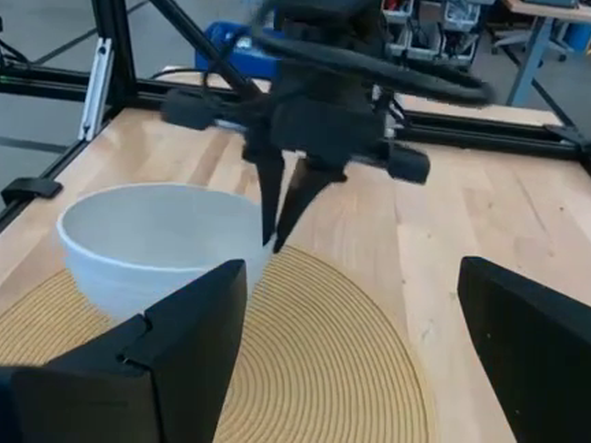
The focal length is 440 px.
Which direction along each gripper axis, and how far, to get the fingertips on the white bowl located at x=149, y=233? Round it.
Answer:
Go 15 centimeters left, 10 centimeters down and 24 centimeters forward.
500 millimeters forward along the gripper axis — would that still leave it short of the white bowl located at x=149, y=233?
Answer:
no
